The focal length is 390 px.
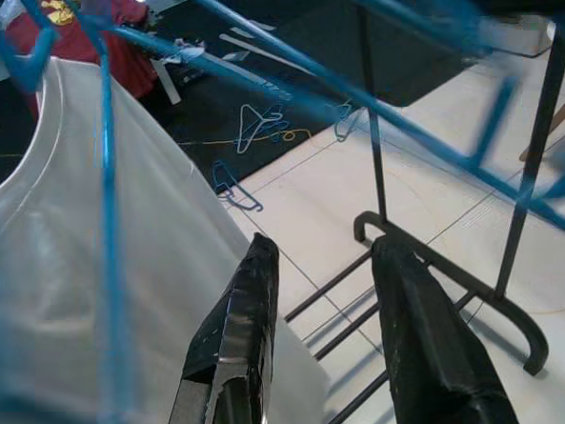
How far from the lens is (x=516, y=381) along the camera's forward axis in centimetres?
70.5

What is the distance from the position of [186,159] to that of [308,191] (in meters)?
0.81

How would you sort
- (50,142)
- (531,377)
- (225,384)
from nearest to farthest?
(225,384) < (50,142) < (531,377)

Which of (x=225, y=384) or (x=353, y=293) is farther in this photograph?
(x=353, y=293)

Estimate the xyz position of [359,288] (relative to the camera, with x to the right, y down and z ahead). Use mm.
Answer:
(178, 177, 900)

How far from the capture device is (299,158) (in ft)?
4.10

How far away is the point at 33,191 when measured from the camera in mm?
225

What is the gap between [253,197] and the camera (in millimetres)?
1174

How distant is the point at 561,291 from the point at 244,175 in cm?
87.1

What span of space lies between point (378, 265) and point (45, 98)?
0.25m

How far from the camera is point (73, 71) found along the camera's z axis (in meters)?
0.27

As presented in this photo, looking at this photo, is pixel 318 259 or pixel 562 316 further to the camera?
pixel 318 259

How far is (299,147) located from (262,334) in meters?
1.24

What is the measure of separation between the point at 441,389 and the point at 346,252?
0.92 metres

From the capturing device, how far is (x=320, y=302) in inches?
35.33

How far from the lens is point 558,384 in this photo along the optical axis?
2.263ft

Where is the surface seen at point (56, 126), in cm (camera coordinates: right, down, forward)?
(-14.6, -5.5, 25.0)

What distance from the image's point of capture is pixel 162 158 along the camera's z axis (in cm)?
32.7

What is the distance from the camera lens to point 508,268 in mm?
640

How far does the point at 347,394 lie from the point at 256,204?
586 millimetres

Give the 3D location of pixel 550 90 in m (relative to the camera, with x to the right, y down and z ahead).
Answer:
(0.308, -0.139, 0.446)

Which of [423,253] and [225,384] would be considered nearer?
[225,384]

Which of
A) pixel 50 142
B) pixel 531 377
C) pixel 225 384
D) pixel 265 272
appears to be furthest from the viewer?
pixel 531 377
